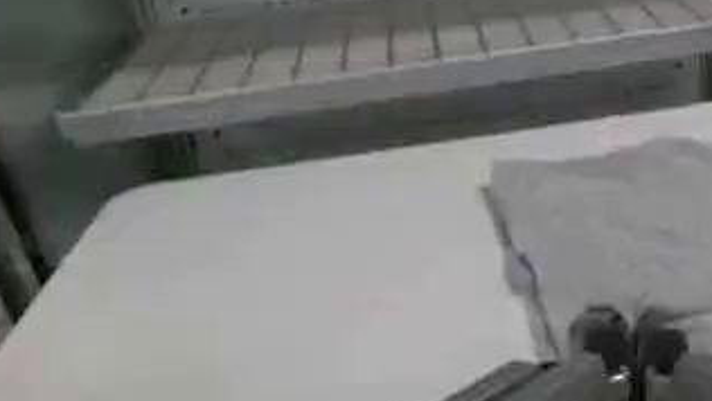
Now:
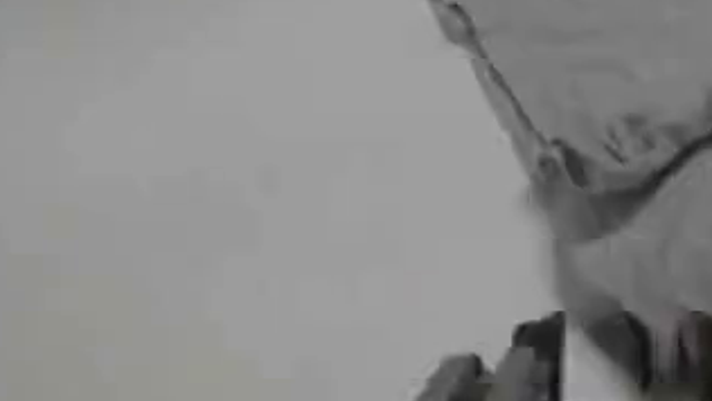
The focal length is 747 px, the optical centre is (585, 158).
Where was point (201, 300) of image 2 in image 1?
out of view
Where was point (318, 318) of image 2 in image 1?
out of view
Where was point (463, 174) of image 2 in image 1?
out of view
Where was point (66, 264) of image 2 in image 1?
out of view
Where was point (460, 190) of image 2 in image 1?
out of view
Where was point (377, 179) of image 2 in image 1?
out of view
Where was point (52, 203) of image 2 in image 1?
out of view
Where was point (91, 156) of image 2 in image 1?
out of view
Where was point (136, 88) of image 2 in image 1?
out of view
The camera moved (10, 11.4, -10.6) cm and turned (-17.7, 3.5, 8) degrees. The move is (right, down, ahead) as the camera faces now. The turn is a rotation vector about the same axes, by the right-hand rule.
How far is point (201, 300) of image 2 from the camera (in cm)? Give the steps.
Match in image 1: out of view, so can't triangulate
Depth ≈ 27.4 cm
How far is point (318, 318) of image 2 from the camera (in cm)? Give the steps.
Match in image 1: out of view, so can't triangulate
Depth ≈ 26.2 cm
